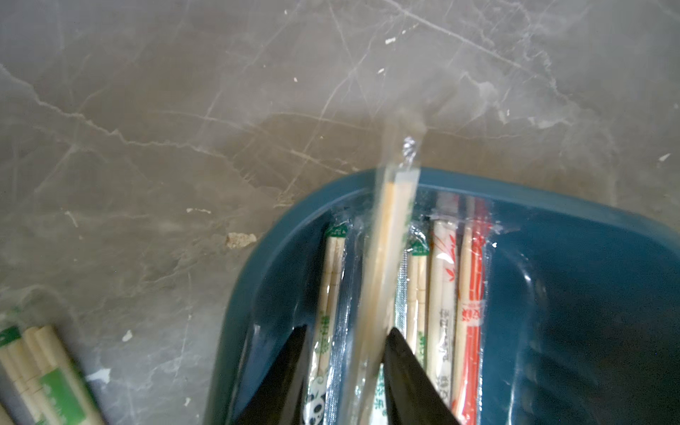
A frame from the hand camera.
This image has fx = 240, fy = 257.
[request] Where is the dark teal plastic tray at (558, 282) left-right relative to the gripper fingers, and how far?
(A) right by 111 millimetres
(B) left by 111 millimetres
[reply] A
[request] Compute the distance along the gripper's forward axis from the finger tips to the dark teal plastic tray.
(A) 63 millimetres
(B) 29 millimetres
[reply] B
